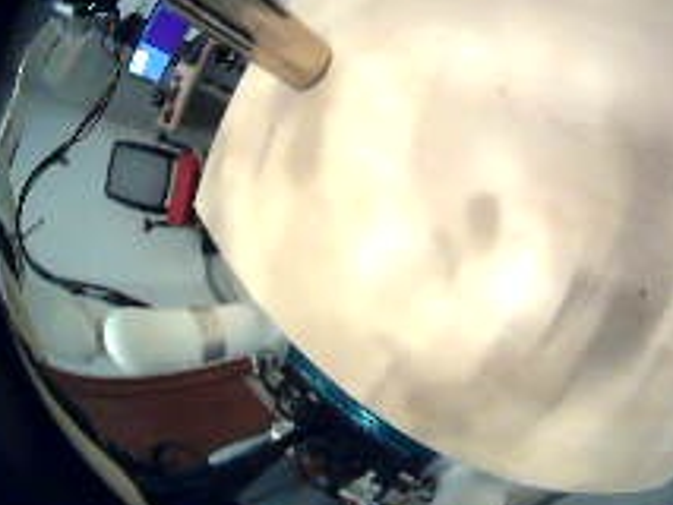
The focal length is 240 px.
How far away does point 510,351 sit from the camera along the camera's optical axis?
197mm

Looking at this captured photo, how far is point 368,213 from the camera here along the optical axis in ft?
0.958

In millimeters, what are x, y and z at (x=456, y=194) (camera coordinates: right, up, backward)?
(123, 57, -219)

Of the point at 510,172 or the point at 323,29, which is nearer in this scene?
the point at 510,172

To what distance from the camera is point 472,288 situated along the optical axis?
218 mm

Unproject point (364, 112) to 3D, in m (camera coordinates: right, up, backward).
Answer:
(0.031, 0.191, -0.288)

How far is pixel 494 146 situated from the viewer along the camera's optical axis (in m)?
0.186

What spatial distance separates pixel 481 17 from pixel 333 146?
0.285 metres

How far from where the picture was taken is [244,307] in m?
0.469

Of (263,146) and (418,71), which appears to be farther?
(263,146)

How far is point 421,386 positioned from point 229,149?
23.88 inches

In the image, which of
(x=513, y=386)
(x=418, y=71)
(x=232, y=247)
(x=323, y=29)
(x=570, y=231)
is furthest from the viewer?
(x=232, y=247)

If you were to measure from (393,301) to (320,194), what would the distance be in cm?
17.8

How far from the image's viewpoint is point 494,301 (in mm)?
204

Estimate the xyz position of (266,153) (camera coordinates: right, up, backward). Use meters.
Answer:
(-0.141, 0.179, -0.435)

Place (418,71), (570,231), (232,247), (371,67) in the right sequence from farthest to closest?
1. (232,247)
2. (371,67)
3. (418,71)
4. (570,231)

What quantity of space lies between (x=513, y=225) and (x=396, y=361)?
0.674 feet

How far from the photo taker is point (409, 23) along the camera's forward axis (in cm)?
23.2

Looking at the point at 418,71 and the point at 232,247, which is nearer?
the point at 418,71

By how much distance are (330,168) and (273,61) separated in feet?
0.643

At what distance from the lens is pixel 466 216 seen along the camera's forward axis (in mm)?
215

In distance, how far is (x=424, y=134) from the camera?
0.235 metres

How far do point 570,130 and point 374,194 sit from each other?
23.6 cm
